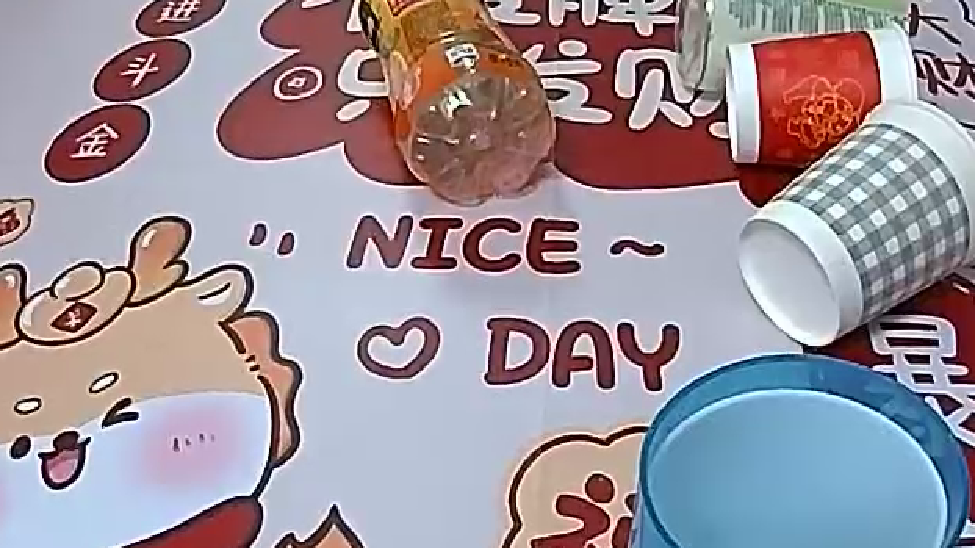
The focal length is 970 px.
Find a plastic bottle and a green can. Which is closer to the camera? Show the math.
Plastic bottle: at (448, 91), depth ~ 35.4 cm
Green can: at (769, 5), depth ~ 40.0 cm
Depths: 35.4 < 40.0
Closer to the camera: plastic bottle
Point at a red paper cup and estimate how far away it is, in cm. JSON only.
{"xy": [816, 91], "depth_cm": 36.6}
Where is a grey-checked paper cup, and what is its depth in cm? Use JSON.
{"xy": [870, 240], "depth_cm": 30.7}
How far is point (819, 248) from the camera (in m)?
0.305
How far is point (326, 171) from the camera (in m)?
0.413
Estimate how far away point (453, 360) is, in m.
0.342
